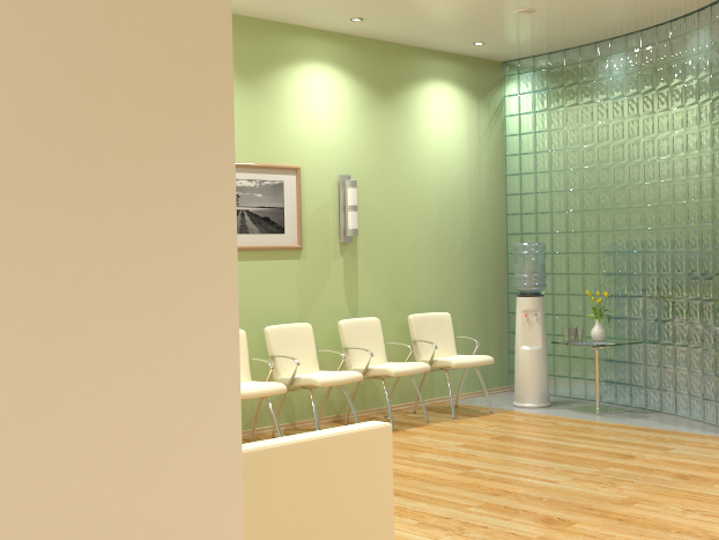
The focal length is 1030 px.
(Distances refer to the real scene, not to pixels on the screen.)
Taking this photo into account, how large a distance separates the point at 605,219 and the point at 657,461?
3.13 meters

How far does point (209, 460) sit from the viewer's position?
10.3ft

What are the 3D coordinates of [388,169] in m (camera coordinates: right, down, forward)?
(0.27, -0.91, 9.29)

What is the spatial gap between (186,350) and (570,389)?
7.20m

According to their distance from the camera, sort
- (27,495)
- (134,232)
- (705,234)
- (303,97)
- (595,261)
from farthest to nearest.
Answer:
(595,261) > (303,97) > (705,234) > (134,232) > (27,495)

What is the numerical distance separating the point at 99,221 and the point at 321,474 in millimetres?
1539

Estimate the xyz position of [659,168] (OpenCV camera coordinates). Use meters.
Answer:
(2.59, -0.88, 8.71)

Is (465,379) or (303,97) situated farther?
(465,379)

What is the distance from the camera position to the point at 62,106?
284cm

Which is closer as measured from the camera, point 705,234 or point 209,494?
point 209,494

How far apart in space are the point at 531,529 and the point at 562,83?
5.58 meters

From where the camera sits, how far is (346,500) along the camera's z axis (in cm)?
408

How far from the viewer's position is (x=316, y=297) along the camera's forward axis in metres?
8.72

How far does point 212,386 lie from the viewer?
10.4 feet

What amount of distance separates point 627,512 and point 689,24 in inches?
177

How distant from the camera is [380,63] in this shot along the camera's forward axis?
363 inches

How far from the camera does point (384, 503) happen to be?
4.22 meters

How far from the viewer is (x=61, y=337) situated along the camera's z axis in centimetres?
284

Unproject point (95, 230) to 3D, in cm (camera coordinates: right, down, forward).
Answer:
(-73, -11, 291)

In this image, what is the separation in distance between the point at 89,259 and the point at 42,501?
66 cm

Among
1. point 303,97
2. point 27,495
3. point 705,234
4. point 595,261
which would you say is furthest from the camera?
point 595,261

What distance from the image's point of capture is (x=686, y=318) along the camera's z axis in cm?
841

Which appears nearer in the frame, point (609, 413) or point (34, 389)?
point (34, 389)
